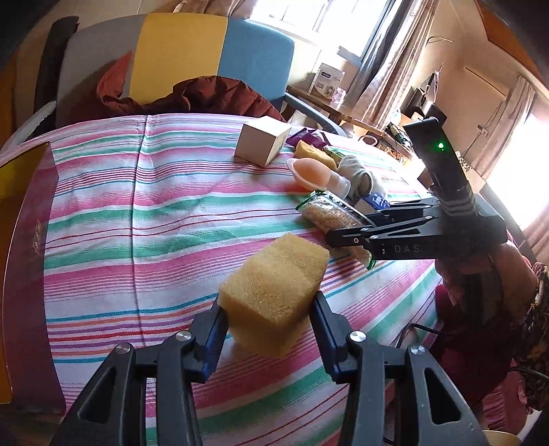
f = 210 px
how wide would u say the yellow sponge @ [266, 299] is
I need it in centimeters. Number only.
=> 4.2
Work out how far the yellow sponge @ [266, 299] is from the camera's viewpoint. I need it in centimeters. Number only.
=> 9.1
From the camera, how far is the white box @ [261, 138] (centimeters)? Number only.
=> 26.2
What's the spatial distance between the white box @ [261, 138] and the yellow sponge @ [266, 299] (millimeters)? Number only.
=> 237
